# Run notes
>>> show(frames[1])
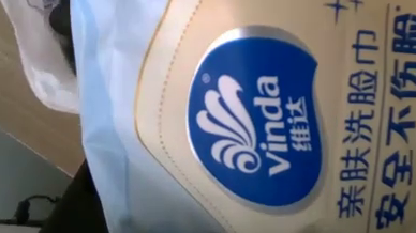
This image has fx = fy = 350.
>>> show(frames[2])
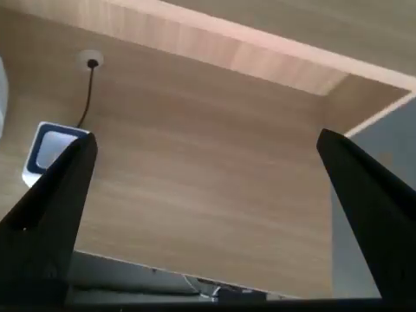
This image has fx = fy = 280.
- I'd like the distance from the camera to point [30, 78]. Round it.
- Somewhere near 0.56 metres.
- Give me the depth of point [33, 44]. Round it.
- Somewhere near 0.59 metres.
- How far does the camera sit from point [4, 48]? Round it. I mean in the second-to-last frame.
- The camera is 0.43 metres from point [4, 48].
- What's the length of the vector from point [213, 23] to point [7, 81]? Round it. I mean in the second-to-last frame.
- They're about 0.44 metres apart.
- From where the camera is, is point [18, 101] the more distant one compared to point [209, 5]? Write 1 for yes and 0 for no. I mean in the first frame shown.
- 1
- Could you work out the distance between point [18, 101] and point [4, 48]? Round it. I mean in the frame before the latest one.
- approx 0.07 metres
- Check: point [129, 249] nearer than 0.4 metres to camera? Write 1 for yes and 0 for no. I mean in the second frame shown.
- 0
